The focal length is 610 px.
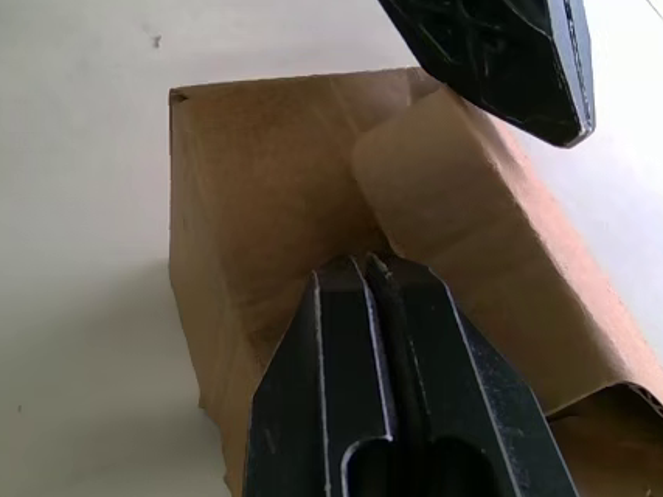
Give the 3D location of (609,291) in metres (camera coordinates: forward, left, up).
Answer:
(0.108, -0.049, -0.008)

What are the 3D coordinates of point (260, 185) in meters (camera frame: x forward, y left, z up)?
(0.114, 0.013, 0.012)

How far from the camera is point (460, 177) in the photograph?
103 millimetres

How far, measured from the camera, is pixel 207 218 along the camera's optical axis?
0.11m

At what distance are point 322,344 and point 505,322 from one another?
3.5 centimetres

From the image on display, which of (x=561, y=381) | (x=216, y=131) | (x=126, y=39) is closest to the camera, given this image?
(x=561, y=381)

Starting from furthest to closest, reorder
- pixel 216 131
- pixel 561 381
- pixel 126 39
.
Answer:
1. pixel 126 39
2. pixel 216 131
3. pixel 561 381

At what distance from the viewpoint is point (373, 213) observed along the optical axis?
4.44 inches

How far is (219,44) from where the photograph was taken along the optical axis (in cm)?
21.0

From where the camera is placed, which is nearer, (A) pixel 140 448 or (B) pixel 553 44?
(B) pixel 553 44

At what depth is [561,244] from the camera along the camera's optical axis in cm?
10.1

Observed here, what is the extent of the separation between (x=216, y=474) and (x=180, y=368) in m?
0.03

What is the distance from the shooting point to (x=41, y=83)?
0.604 feet

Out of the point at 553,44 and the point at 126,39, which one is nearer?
the point at 553,44

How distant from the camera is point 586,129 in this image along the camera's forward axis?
106 millimetres

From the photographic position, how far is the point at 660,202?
21.4 cm

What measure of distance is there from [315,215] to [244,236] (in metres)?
0.01

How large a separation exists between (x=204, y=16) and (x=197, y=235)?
0.414ft

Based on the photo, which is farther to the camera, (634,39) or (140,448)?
(634,39)

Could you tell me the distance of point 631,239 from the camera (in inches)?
7.97

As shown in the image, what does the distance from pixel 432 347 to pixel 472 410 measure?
0.01 metres

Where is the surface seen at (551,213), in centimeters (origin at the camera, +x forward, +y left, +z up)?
(10.9, -3.9, 0.6)

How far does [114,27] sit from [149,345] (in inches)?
4.61
